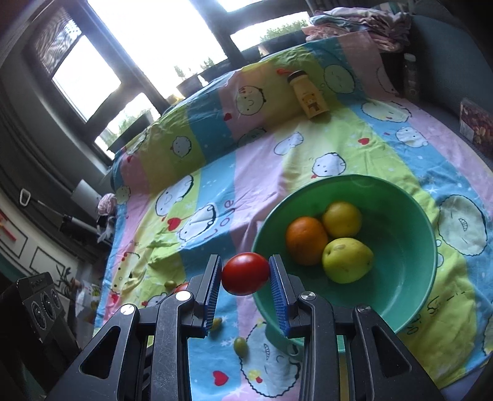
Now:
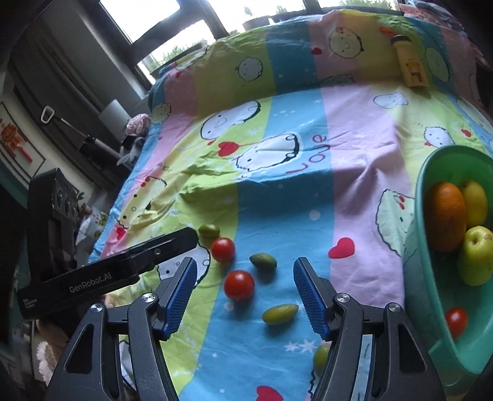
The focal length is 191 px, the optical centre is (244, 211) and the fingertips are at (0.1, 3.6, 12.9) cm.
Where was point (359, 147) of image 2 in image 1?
[251, 205]
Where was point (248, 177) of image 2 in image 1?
[184, 246]
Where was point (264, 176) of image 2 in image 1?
[193, 244]
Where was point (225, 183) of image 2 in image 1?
[172, 253]
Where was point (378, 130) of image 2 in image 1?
[271, 181]
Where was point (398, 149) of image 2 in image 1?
[281, 195]
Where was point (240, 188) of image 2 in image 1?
[181, 254]
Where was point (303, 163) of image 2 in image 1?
[215, 229]
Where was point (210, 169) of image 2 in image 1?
[164, 242]
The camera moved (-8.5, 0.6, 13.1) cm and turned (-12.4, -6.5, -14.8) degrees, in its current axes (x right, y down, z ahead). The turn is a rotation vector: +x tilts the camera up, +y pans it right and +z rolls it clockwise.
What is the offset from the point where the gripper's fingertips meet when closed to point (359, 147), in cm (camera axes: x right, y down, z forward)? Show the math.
Same point in image 1: (251, 205)
Lens distortion: too large to triangulate
Estimated depth ≈ 20.5 cm
Right of the camera ≈ 14.9 cm
Down from the camera ≈ -8.2 cm
Offset = (right, down, depth) − fingertips = (14.9, -8.2, 20.5) − (0.1, 3.6, 12.9) = (14.8, -11.8, 7.6) cm
Between the fingers? no
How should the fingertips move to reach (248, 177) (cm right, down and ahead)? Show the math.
Same point in image 1: (184, 246)
Lens distortion: too large to triangulate
Estimated depth ≈ 24.3 cm
Right of the camera = (x − centre x) × depth / focal length = (248 − 244) × 24.3 / 191 = 0.5 cm
Down from the camera = (y − centre y) × depth / focal length = (177 − 211) × 24.3 / 191 = -4.3 cm
Offset = (right, down, depth) − fingertips = (0.5, -4.3, 24.3) − (0.1, 3.6, 12.9) = (0.4, -7.9, 11.4) cm
Between the fingers? no
